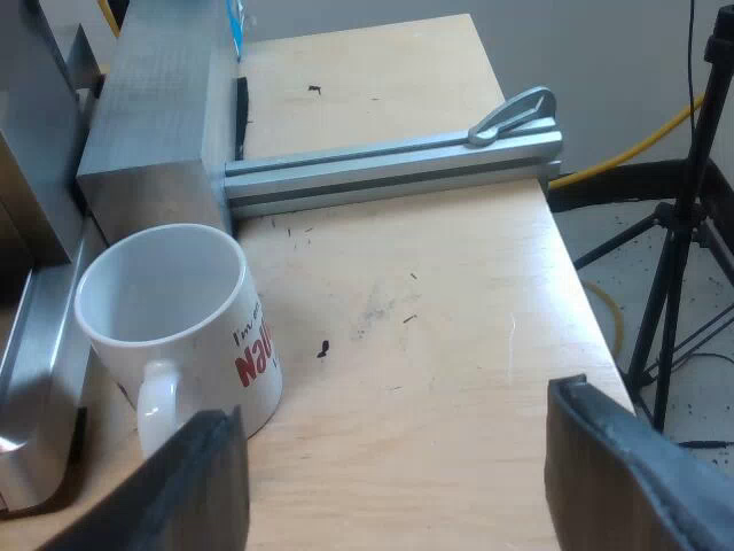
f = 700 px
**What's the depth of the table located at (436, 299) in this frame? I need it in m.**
0.441 metres.

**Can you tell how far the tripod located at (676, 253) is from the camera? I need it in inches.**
38.5 inches.

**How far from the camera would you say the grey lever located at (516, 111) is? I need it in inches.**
19.8 inches.

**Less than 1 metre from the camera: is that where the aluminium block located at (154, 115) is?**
Yep.

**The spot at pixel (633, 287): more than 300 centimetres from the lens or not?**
Nope.

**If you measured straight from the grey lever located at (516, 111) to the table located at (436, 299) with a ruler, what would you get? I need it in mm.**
158 millimetres.

